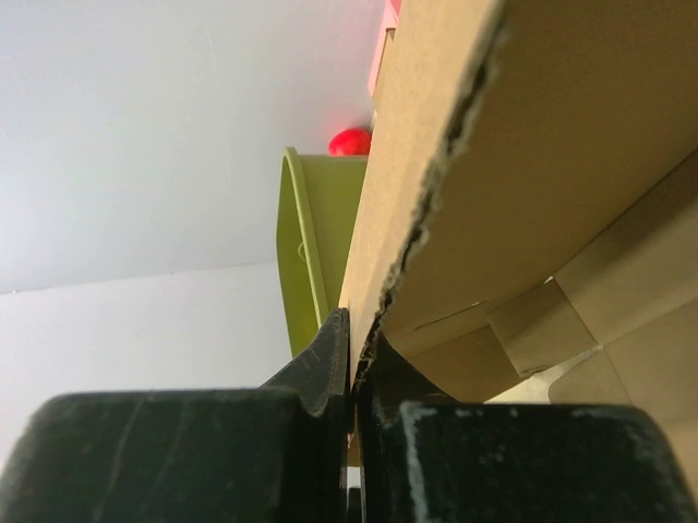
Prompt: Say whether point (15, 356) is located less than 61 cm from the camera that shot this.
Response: no

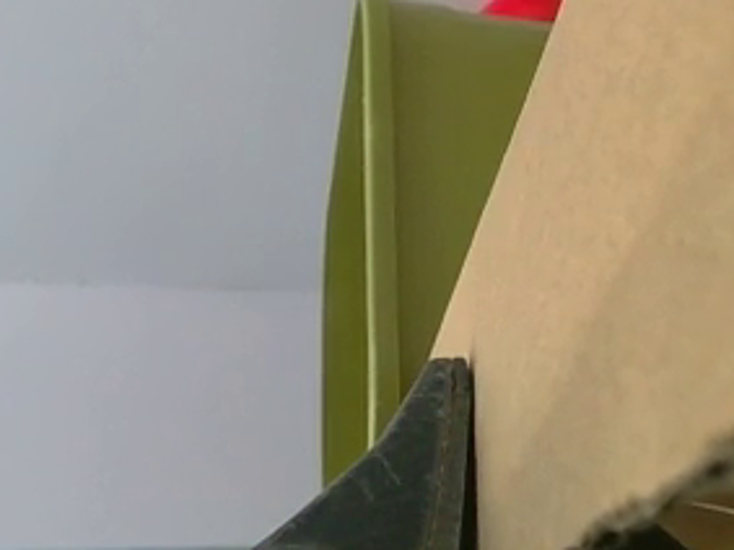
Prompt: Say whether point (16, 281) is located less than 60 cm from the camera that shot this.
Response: no

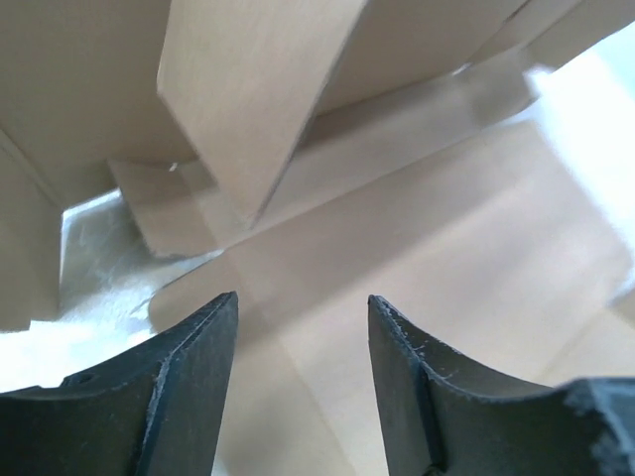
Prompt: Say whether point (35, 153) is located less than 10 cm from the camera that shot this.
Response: no

